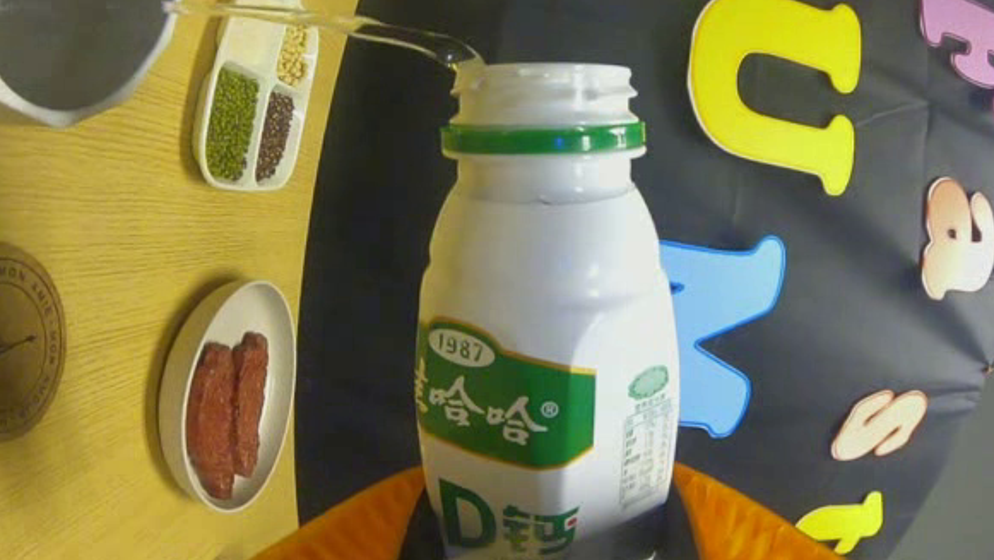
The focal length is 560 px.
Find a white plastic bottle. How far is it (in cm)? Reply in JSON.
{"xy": [548, 387], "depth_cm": 9.3}
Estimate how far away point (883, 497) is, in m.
0.988
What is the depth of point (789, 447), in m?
0.929
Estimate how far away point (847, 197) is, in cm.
88.6
